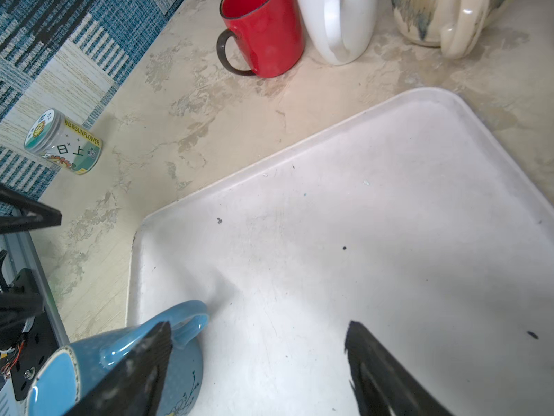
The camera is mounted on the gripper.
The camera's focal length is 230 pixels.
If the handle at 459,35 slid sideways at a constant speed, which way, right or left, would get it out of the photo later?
left
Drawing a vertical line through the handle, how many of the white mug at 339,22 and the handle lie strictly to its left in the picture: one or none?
one
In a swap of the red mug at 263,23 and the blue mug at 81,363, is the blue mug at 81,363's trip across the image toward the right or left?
right
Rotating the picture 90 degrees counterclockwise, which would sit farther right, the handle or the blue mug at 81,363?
the blue mug
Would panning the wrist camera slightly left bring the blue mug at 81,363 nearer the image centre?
yes
